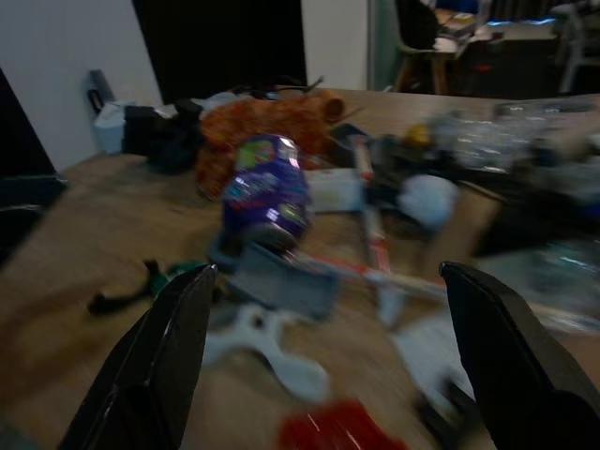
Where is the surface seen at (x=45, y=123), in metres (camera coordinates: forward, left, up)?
(0.758, 0.518, 0.195)

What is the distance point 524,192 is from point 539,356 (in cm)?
27.4

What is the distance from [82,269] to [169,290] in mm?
295

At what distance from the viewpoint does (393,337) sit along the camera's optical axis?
0.794 feet

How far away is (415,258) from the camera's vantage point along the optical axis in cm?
31.0

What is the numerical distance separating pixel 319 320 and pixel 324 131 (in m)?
0.245

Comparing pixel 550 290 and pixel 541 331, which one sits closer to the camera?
pixel 541 331

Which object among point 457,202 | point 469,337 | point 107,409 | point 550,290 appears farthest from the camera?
point 457,202

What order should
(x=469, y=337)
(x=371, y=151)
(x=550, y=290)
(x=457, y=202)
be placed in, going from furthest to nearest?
(x=371, y=151) → (x=457, y=202) → (x=550, y=290) → (x=469, y=337)

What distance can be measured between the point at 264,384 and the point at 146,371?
178mm

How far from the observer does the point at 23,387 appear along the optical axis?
0.243 metres

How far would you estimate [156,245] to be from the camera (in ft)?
1.160

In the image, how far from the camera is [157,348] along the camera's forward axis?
7.1 cm

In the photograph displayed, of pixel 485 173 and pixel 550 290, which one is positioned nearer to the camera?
pixel 550 290

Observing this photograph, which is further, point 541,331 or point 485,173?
point 485,173

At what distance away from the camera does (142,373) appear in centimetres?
6.6

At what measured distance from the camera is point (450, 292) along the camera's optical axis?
102 mm

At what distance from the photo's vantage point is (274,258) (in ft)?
0.919

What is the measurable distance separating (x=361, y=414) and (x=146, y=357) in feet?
0.557

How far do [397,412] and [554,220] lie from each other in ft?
0.611

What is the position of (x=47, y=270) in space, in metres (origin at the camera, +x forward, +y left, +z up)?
(0.336, 0.228, -0.046)

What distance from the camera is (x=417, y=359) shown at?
22.9 cm

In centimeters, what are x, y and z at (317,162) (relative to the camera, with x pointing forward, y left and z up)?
(43.3, -1.8, 6.5)
